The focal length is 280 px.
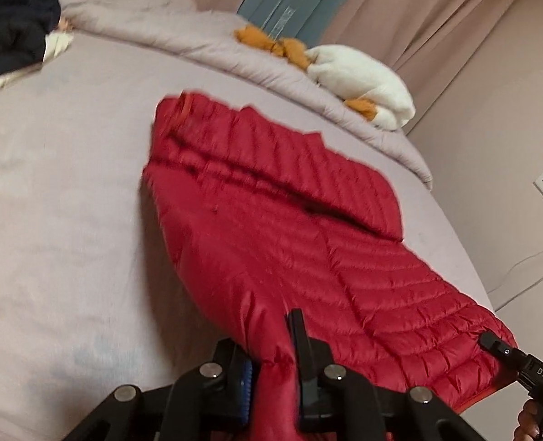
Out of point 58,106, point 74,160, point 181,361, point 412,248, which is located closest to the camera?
point 181,361

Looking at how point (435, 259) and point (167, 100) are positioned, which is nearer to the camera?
point (167, 100)

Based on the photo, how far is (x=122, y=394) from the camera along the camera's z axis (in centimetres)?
6.1

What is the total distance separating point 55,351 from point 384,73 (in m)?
1.105

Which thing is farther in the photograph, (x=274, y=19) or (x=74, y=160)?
(x=274, y=19)

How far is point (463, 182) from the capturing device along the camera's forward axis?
3.843ft

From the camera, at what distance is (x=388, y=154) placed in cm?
92.5

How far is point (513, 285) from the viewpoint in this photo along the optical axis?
2.575 ft

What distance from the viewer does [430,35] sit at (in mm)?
1133

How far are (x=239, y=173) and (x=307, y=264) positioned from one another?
0.131m

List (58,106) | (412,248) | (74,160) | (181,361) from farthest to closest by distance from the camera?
(412,248) > (58,106) > (74,160) > (181,361)

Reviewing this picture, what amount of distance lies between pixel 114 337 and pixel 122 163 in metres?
0.208

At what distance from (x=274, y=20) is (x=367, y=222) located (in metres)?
1.325

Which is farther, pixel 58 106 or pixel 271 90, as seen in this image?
pixel 271 90

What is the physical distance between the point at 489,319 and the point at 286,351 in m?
0.292

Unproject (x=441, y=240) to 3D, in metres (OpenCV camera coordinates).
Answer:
(0.464, 0.046, 0.662)

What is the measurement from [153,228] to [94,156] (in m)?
0.131

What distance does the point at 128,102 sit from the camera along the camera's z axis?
393 mm

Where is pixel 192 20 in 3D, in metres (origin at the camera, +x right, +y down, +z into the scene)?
(-0.296, -0.759, 0.824)

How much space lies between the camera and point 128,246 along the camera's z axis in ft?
0.756

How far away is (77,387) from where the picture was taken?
5.13 inches

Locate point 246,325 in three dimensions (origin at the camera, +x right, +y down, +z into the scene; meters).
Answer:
(-0.009, 0.037, 0.096)

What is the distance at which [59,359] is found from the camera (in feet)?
0.444
